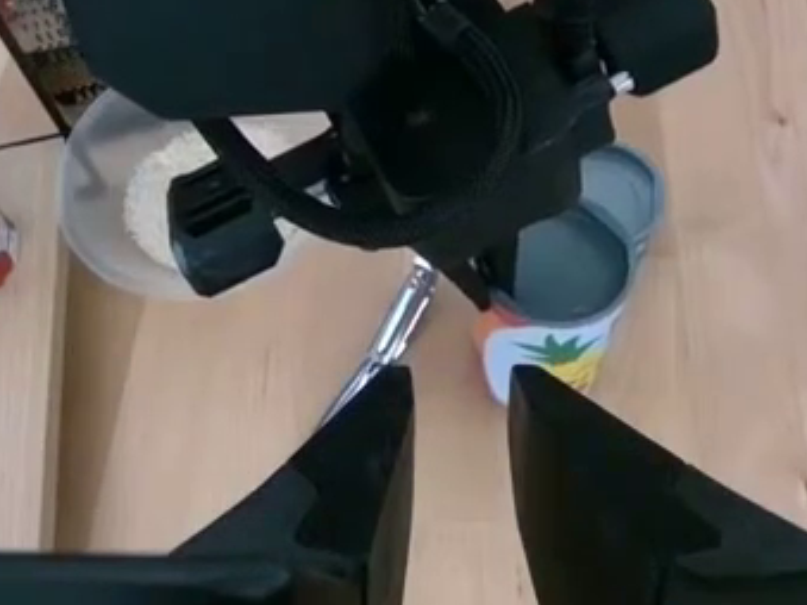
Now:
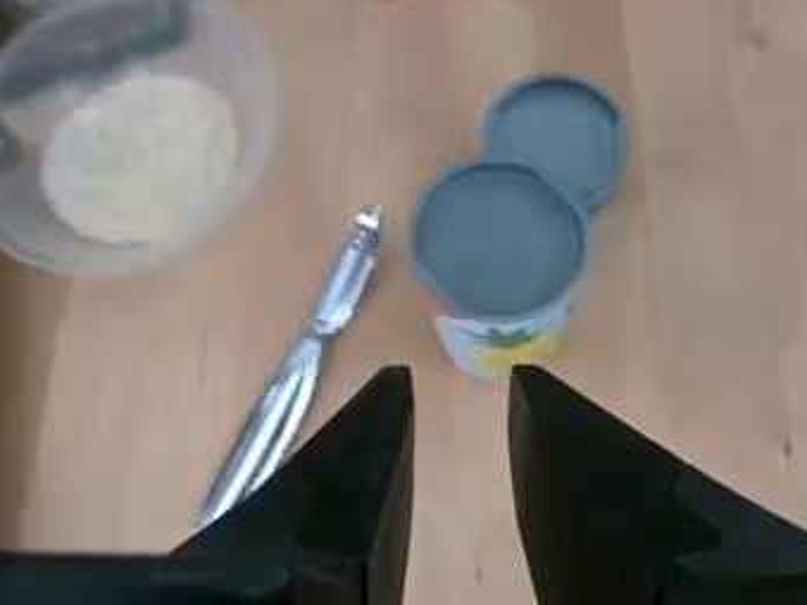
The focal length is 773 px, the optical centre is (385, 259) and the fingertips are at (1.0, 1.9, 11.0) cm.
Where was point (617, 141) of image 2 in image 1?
[654, 200]
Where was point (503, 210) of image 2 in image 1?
[554, 234]
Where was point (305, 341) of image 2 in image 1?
[363, 370]
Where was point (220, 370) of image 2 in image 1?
[282, 394]
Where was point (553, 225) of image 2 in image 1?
[599, 249]
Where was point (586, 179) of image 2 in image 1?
[627, 228]
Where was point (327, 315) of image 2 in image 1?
[383, 347]
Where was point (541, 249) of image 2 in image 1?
[588, 266]
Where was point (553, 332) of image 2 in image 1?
[593, 357]
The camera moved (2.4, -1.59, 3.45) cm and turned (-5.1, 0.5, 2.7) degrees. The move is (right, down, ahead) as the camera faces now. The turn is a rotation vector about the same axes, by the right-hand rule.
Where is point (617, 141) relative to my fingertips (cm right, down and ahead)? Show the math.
In image 1: (654, 200)
Lens distortion: small
With the camera's turn undone = (654, 200) rotated by (5.1, -0.5, -2.7) degrees = (645, 118)
Shift in x = 645 - 617 = 28 px
Pixels from centre = 645 - 385 = 260 px
Depth = (focal length * move right - pixels from centre * move ahead) / shift = (773 * 2.4 - 260 * 3.45) / 28 = (1855.2 - 897) / 28 = 958.2 / 28 = 34.2 cm
Right of the camera = (x - centre x) * depth / focal length = (617 - 385) * 34.2 / 773 = 10.3 cm
Down from the camera = (y - centre y) * depth / focal length = (141 - 259) * 34.2 / 773 = -5.2 cm
From the fingertips = (right, down, depth) - fingertips = (10.3, -5.2, 34.2) - (1.0, 1.9, 11.0) = (9.3, -7.1, 23.2) cm
Would closing now pinch that exact spot? no
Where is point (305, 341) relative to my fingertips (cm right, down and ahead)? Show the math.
In image 1: (363, 370)
Lens distortion: small
With the camera's turn undone = (363, 370) rotated by (5.1, -0.5, -2.7) degrees = (360, 302)
Shift in x = 360 - 305 = 55 px
Pixels from centre = 360 - 385 = -25 px
Depth = (focal length * move right - pixels from centre * move ahead) / shift = (773 * 2.4 - (-25) * 3.45) / 55 = (1855.2 - (-86.25)) / 55 = 1941.45 / 55 = 35.3 cm
Right of the camera = (x - centre x) * depth / focal length = (305 - 385) * 35.3 / 773 = -3.7 cm
Down from the camera = (y - centre y) * depth / focal length = (341 - 259) * 35.3 / 773 = 3.7 cm
From the fingertips = (right, down, depth) - fingertips = (-3.7, 3.7, 35.3) - (1.0, 1.9, 11.0) = (-4.7, 1.8, 24.3) cm
Would closing now pinch that exact spot? no
